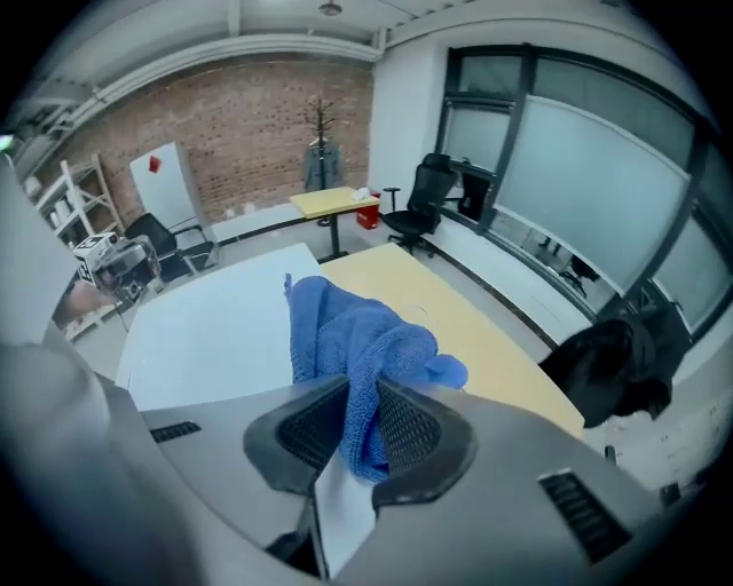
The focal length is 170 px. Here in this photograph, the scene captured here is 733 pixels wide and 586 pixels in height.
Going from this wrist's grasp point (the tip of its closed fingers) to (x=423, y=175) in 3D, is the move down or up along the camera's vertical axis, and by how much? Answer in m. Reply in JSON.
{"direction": "up", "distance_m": 1.350}

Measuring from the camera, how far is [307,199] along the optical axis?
52.67 inches

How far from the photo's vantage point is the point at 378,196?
257.4cm

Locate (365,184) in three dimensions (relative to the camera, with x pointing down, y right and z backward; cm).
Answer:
(-188.3, 4.8, -281.8)

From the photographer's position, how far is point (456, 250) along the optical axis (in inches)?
74.57

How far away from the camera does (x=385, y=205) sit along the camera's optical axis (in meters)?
2.61

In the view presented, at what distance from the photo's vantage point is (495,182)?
1392 mm

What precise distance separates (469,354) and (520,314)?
1713mm

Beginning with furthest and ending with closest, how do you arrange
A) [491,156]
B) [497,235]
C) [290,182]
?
1. [290,182]
2. [497,235]
3. [491,156]

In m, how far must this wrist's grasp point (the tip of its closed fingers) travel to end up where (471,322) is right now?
0.52

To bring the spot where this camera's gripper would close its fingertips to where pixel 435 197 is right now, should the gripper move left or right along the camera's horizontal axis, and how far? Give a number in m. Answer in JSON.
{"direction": "right", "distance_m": 0.789}

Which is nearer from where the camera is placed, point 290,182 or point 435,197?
point 435,197

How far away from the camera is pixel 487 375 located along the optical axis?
0.37 meters

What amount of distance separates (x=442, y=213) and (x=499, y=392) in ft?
7.88

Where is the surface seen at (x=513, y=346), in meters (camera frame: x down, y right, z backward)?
(0.175, 0.468, -0.425)

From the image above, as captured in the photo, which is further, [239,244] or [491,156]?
[239,244]

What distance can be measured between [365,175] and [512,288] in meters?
2.78

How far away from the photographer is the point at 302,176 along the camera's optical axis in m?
2.25

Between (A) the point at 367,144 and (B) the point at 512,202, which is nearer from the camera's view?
(B) the point at 512,202

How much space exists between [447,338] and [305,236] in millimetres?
2381

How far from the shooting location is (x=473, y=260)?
1750mm

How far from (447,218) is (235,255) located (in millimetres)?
2948

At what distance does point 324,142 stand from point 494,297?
2.90m

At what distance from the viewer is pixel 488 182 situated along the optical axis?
1499 millimetres

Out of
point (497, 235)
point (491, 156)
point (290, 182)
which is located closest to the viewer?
point (491, 156)

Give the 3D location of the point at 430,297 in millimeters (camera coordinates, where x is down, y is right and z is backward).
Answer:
(24, 224, -560)

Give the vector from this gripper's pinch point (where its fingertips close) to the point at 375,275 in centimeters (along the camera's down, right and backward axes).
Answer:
(-10.7, 5.0, -51.8)
